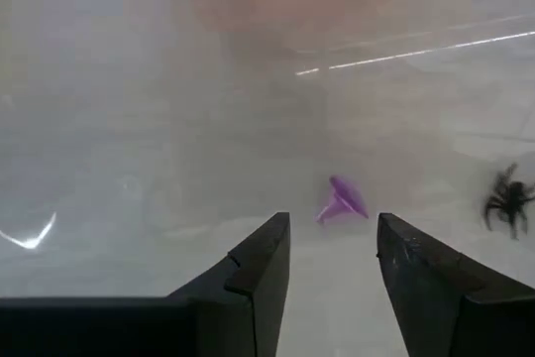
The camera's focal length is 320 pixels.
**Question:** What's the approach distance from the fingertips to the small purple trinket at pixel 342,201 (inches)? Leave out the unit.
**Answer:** 1.5

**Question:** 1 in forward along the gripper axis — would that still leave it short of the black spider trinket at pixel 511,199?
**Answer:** yes

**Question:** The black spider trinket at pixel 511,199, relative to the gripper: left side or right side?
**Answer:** right

